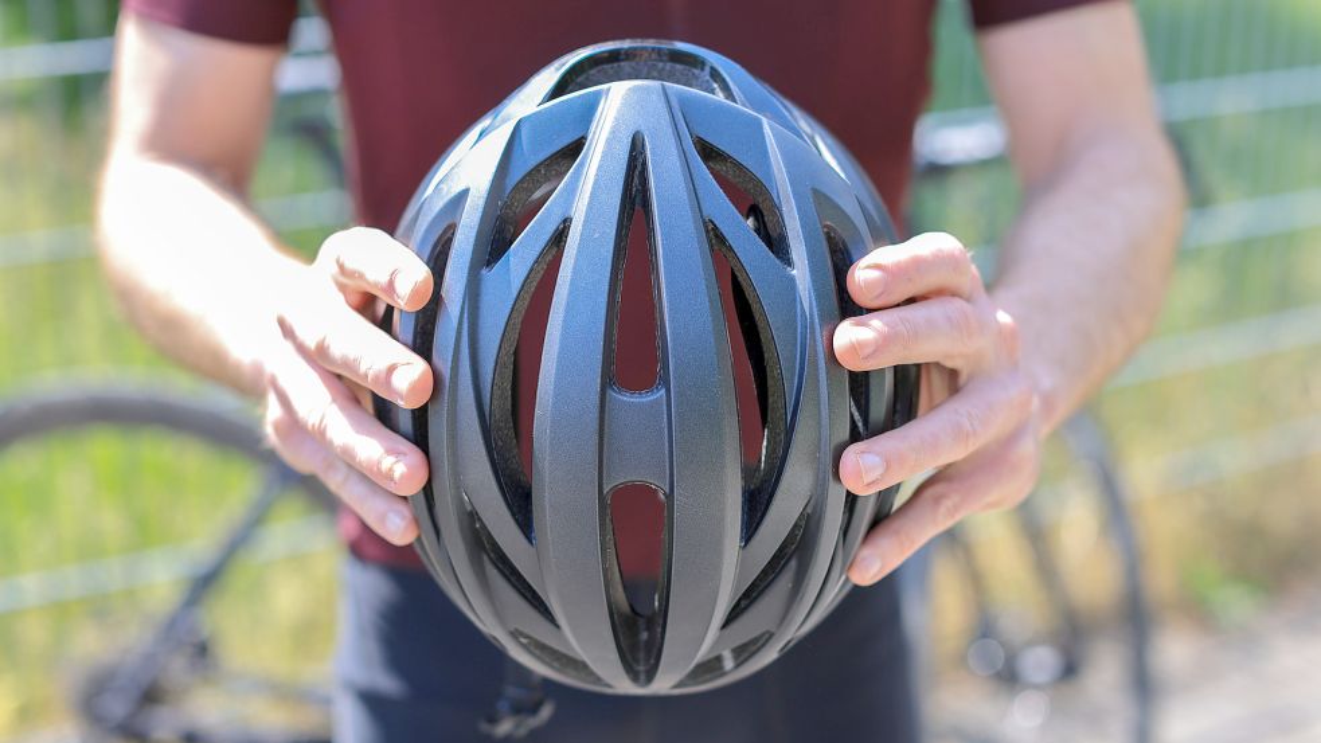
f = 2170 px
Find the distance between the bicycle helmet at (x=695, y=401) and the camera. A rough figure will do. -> Approximately 89 centimeters
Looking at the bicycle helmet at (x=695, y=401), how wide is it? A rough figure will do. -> Approximately 23 centimeters
